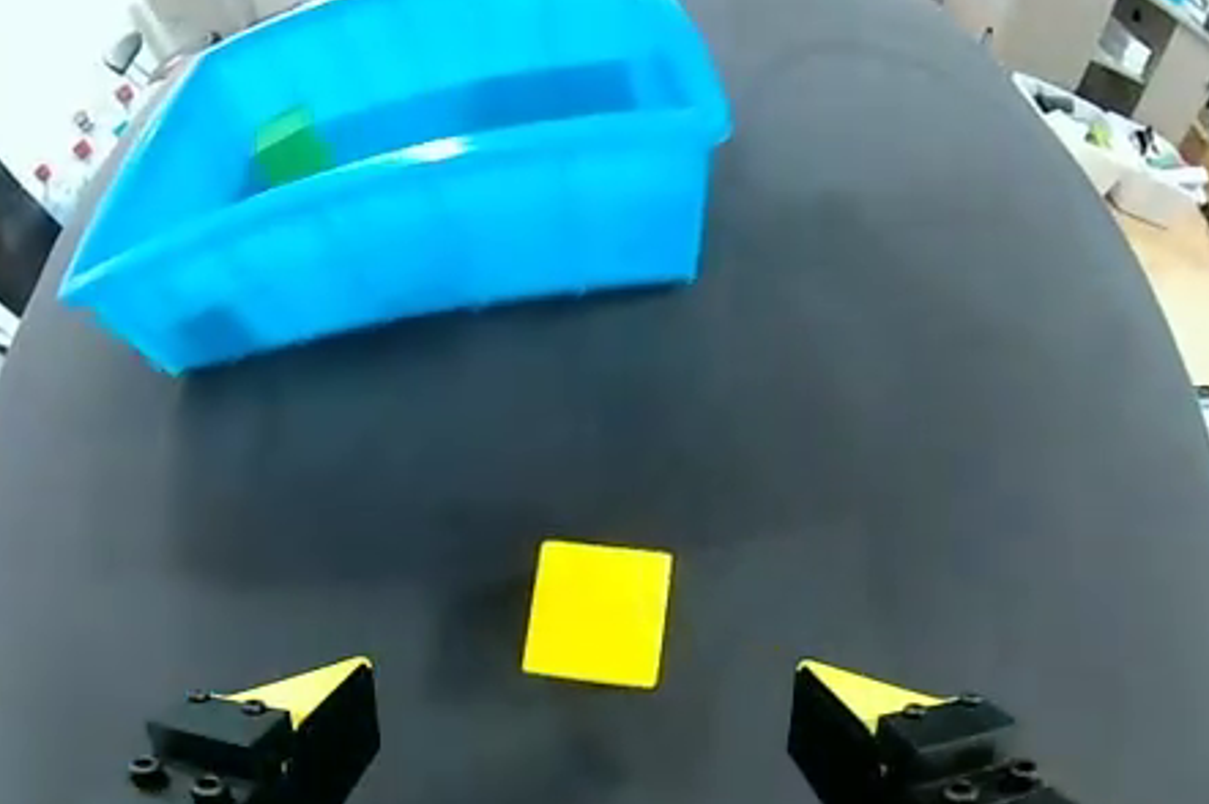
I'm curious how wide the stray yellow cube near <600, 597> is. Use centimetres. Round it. 3 centimetres
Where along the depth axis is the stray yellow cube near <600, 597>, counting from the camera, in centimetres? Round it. 12 centimetres
